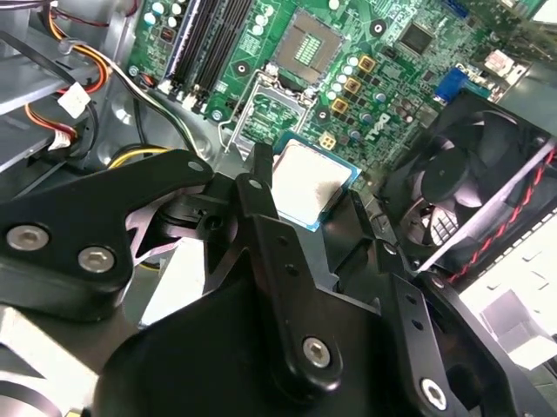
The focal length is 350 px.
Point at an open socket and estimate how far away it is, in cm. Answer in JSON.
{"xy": [309, 39], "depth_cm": 25.6}
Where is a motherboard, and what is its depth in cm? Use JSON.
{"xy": [397, 66], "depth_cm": 26.6}
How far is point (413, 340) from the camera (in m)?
0.078
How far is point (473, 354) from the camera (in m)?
0.094
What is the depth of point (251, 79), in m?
0.267
